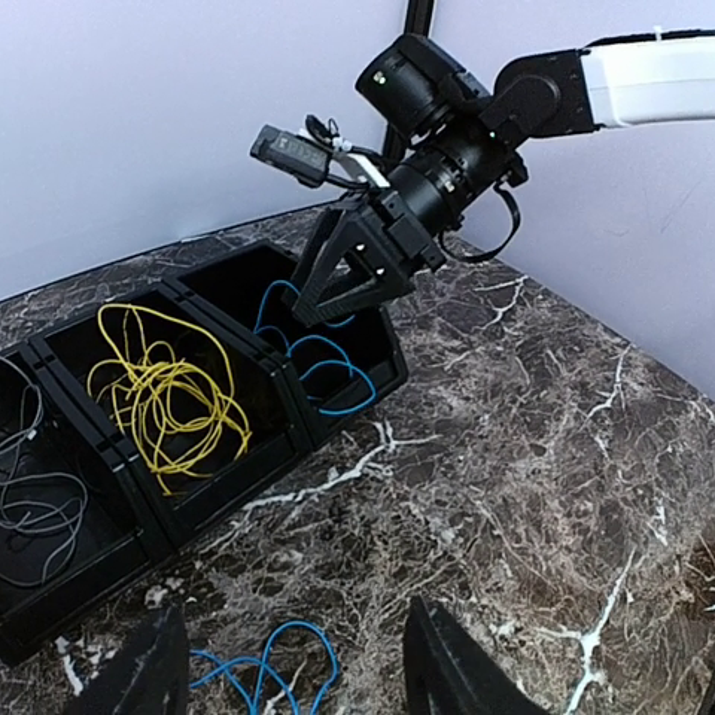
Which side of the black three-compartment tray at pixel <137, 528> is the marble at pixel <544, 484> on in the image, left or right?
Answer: Right.
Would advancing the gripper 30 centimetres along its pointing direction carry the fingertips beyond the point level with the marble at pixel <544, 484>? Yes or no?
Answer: Yes.
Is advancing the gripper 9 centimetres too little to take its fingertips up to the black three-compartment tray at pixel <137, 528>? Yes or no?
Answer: Yes.
